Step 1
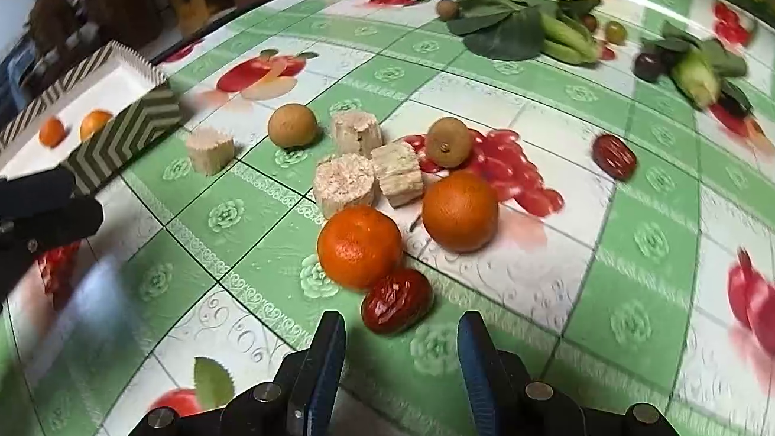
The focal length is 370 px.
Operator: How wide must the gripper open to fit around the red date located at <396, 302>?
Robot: Looks like 28 mm.
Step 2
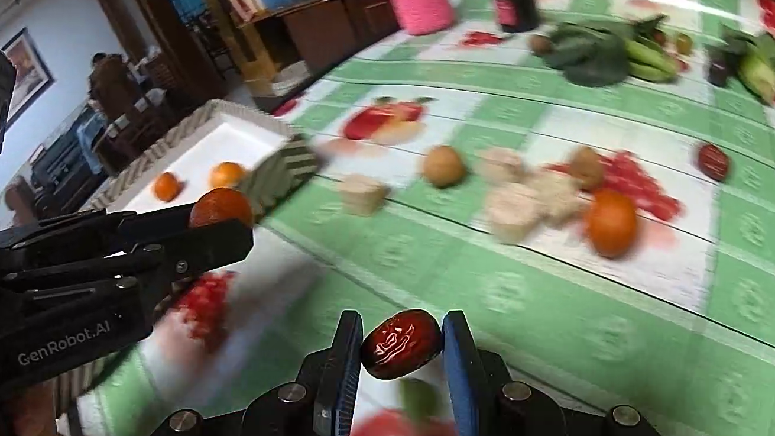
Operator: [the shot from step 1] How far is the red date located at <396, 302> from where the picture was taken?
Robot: Estimated at 124 mm.
